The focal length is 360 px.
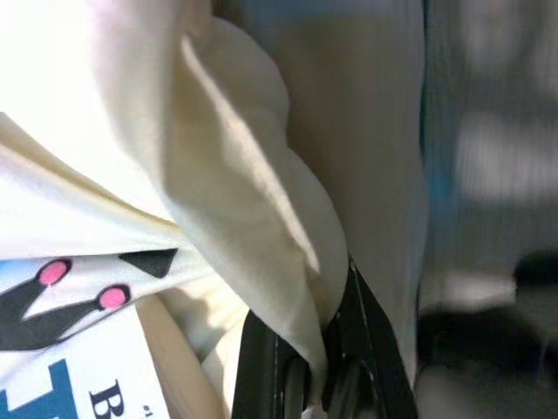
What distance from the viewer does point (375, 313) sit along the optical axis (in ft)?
0.237

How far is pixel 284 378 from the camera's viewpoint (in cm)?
6.5

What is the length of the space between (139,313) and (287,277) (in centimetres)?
6.8

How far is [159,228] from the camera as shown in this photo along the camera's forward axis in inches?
3.60

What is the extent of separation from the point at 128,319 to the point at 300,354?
0.224 ft

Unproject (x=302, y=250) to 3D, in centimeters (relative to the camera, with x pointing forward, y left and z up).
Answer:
(6.8, -0.4, -0.8)

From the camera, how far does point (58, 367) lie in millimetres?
117

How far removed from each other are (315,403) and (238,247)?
0.037 meters

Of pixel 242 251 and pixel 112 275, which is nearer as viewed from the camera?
pixel 242 251

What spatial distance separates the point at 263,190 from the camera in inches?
2.57

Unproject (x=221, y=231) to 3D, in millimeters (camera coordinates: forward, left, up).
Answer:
(63, 11, -4)

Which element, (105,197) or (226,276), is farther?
(105,197)

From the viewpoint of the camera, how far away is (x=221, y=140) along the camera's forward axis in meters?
0.065

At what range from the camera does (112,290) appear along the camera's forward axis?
0.362 ft

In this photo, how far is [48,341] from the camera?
0.115m

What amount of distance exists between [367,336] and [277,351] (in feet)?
0.059

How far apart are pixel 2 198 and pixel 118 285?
1.53 inches

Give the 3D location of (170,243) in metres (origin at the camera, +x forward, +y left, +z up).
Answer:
(0.098, 0.031, -0.010)

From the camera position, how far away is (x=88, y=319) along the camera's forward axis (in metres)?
0.113

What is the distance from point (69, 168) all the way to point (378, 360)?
8.5 cm

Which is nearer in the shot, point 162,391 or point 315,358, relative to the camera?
point 315,358
